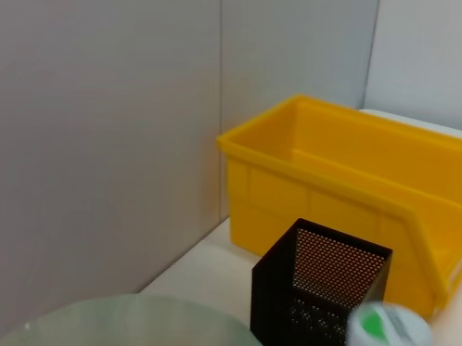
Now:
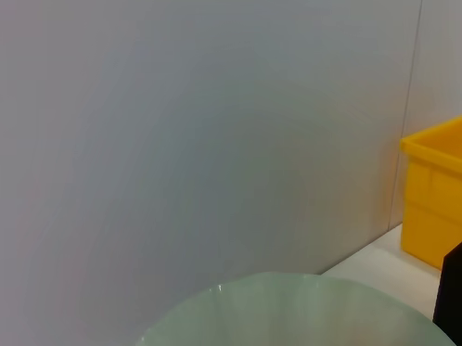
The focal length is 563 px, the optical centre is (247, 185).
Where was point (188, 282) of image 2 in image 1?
out of view
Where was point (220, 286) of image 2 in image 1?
[29, 325]
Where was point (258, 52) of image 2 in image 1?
[33, 71]
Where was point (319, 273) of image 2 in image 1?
[149, 280]
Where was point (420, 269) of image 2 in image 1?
[250, 261]
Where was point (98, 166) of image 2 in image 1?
out of view
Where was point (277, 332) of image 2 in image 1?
out of view
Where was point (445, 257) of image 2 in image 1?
[255, 266]
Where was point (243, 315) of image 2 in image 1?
out of view
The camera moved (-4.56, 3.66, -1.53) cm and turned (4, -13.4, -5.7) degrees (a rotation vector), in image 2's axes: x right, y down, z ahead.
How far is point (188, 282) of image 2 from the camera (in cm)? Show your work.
In image 1: out of view, so can't triangulate
Depth ≈ 40.5 cm
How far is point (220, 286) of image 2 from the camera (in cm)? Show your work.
In image 1: (29, 325)
Lens distortion: small
With the camera's turn undone = (29, 325) rotated by (-4, 13.4, 5.7) degrees = (154, 342)
Disparity in x = 154 − 220 = -66 px
Pixels from centre = 154 − 247 = -93 px
Depth = (focal length × move right − pixels from centre × move ahead) ÷ disparity = (563 × (-4.56) − (-93) × (-1.53)) ÷ (-66) = (-2567.28 − 142.29) ÷ (-66) = -2709.57 ÷ (-66) = 41.1 cm
